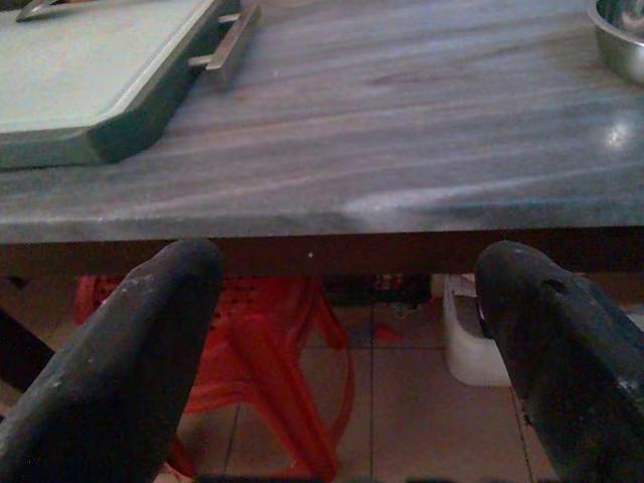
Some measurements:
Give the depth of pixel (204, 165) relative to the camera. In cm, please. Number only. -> 22
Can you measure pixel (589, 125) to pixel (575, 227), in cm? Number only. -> 6
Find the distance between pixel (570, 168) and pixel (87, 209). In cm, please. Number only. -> 23
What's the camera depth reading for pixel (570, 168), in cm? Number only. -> 18
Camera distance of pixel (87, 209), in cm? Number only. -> 21
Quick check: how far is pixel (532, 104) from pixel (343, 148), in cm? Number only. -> 11
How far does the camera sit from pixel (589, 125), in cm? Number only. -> 20
